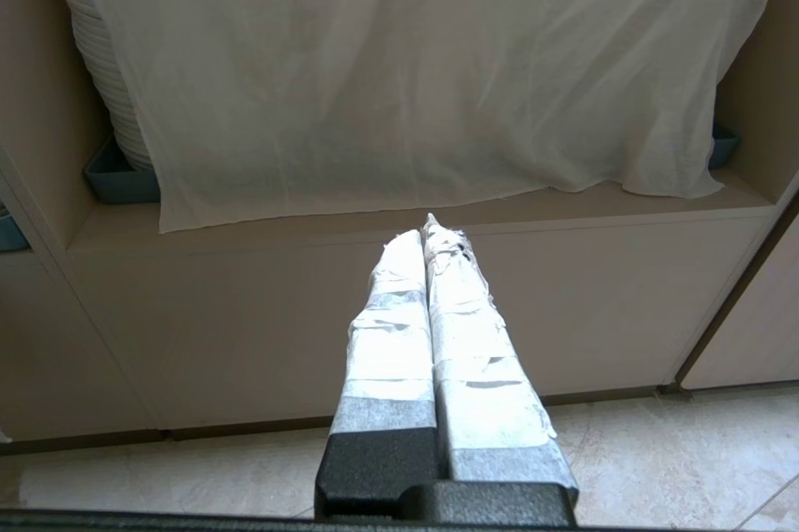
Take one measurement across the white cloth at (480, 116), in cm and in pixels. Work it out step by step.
Actual size ≈ 64.5 cm
Edge pixels: (137, 116), (712, 116)
Apparent size = 712 − 137 = 575 px
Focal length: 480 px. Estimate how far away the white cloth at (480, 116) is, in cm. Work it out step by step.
Distance from the camera = focal length × actual size ÷ apparent size = 480 × 64.5 ÷ 575 = 53.8 cm
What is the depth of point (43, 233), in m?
0.500
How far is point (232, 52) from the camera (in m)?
0.482
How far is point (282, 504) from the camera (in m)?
0.720
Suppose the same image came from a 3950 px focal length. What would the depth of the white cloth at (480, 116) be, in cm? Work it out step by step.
Distance from the camera = focal length × actual size ÷ apparent size = 3950 × 64.5 ÷ 575 = 443.1 cm
